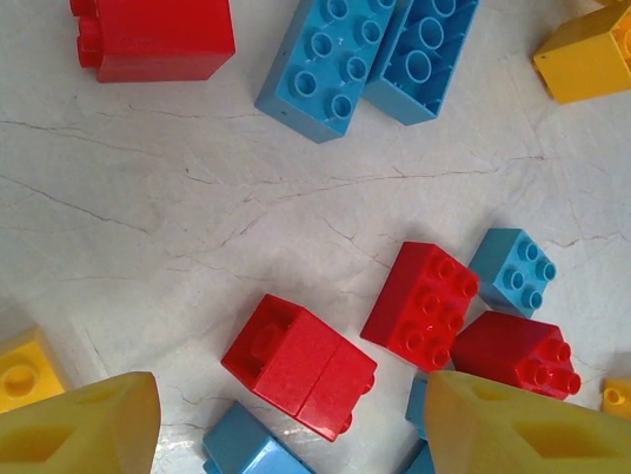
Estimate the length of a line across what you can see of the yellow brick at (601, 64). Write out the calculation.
Physical span ≈ 4.2 cm
Edges: (584, 17), (613, 93)
Span in the image = √((613 - 584)² + (93 - 17)²) = 81 px
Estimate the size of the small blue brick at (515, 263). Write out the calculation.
Physical span ≈ 3.9 cm
Edges: (493, 308), (529, 237)
Span in the image = √((529 - 493)² + (308 - 237)²) = 80 px
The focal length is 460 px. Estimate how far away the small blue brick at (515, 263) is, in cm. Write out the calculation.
Depth = focal length · physical span / span in the image = 460 · 3.9 / 80 = 22.4 cm
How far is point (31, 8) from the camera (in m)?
0.144
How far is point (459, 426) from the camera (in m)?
0.076
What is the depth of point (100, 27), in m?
0.125
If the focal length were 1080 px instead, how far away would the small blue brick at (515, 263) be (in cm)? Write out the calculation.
Depth = focal length · physical span / span in the image = 1080 · 3.9 / 80 = 52.6 cm
